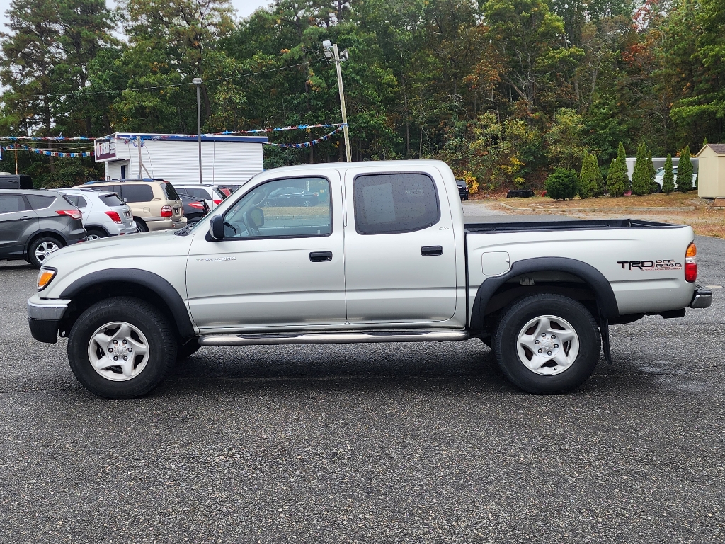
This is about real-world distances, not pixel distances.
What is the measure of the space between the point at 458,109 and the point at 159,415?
69752mm

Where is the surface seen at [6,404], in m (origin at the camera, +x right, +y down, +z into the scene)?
(-2.83, 1.06, 5.98)

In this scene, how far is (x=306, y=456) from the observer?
469 cm

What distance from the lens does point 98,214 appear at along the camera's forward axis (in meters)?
16.9

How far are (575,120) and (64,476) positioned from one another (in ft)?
199

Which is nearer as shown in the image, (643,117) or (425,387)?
(425,387)

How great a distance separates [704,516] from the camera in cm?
376

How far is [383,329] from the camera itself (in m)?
6.03

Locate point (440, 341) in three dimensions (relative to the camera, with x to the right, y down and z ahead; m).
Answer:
(0.61, 0.54, 5.89)

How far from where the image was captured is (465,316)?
596cm

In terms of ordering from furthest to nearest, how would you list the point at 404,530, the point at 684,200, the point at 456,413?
the point at 684,200, the point at 456,413, the point at 404,530

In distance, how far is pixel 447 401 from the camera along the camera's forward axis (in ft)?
19.3

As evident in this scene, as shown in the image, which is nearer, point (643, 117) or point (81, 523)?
point (81, 523)

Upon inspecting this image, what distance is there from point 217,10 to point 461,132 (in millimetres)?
25317

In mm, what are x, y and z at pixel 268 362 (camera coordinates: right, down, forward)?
(-921, 886, 7367)

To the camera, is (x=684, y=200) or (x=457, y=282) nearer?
(x=457, y=282)

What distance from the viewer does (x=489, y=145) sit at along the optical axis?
6569 centimetres

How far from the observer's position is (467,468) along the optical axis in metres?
4.44

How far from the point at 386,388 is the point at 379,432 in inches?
45.6

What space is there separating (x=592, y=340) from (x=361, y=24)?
75.3m

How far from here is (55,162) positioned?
7056cm

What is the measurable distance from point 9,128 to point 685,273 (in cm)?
7364

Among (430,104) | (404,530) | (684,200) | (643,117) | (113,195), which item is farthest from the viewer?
(430,104)
